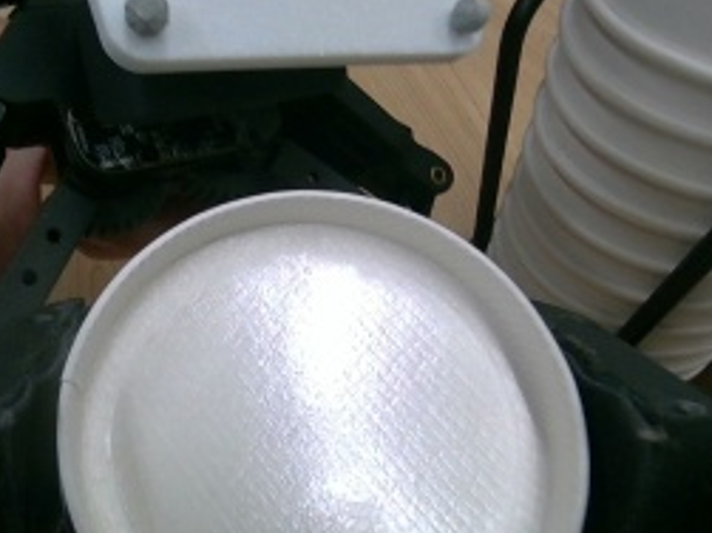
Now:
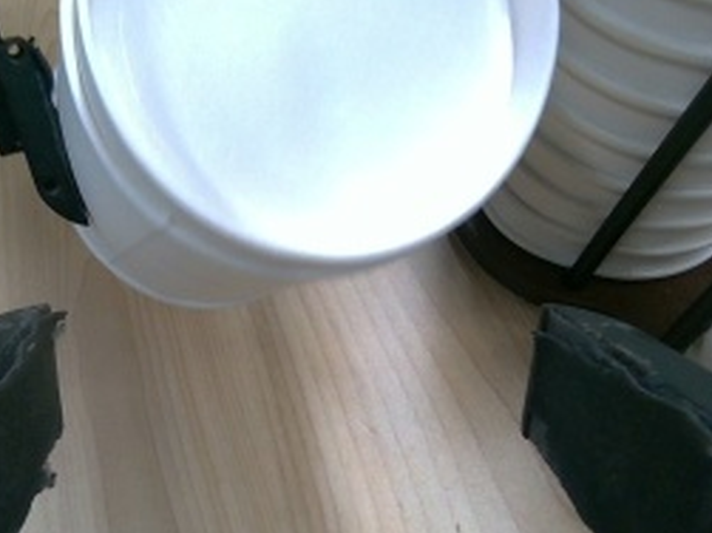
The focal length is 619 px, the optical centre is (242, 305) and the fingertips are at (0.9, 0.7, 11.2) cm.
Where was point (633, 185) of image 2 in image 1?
[648, 302]
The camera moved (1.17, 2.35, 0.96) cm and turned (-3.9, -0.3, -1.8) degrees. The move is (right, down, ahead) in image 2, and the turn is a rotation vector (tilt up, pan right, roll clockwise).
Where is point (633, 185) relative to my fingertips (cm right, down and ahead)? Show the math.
Same point in image 1: (648, 302)
Lens distortion: small
With the camera's turn undone = (648, 302) rotated by (3.9, 0.3, 1.8) degrees = (654, 273)
Parallax in y = 273 − 185 = 88 px
Pixels from centre = 273 − 305 = -32 px
Depth = (focal length × move down − pixels from centre × move ahead) ÷ parallax = (619 × 2.35 − (-32) × 0.96) ÷ 88 = (1454.65 − (-30.72)) ÷ 88 = 1485.37 ÷ 88 = 16.9 cm
Right of the camera = (x − centre x) × depth ÷ focal length = (633 − 242) × 16.9 ÷ 619 = 10.7 cm
Down from the camera = (y − centre y) × depth ÷ focal length = (185 − 305) × 16.9 ÷ 619 = -3.3 cm
From the fingertips = (right, down, depth) − fingertips = (10.7, -3.3, 16.9) − (0.9, 0.7, 11.2) = (9.8, -4.0, 5.7) cm
Is that point where the fingertips would close? no
